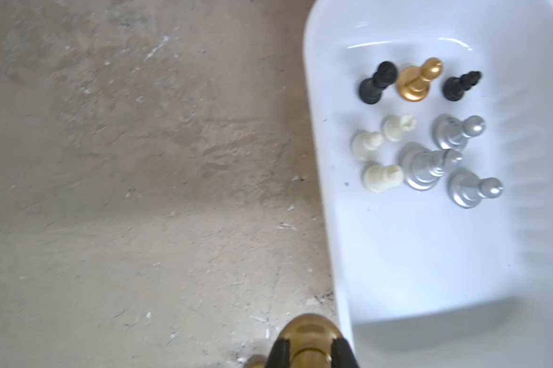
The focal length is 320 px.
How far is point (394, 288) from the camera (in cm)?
23.0
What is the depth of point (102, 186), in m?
0.214
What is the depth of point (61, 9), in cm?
22.2
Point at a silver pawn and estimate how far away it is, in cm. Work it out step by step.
Position in the image: (454, 130)
Edges: (433, 132), (482, 133)
Apparent size = sqrt((482 - 433)^2 + (133 - 132)^2) = 49 px
True size: about 3.6 cm
Depth = focal length * true size / apparent size = 320 * 3.6 / 49 = 23.5 cm
